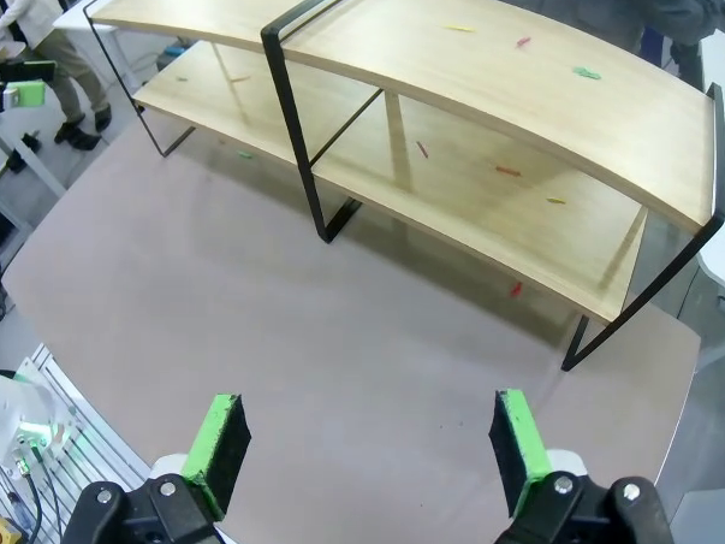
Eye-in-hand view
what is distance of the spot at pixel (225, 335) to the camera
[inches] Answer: roughly 23.9 inches
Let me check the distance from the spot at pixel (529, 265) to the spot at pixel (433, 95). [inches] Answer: roughly 8.4 inches
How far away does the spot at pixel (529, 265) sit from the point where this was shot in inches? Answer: roughly 17.2 inches
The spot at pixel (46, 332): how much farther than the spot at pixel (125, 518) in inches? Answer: roughly 22.0 inches
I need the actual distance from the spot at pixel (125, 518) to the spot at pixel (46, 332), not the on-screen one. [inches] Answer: roughly 30.0 inches
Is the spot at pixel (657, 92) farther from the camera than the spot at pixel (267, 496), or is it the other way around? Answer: the spot at pixel (267, 496)
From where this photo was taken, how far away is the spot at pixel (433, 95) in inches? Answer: roughly 12.5 inches
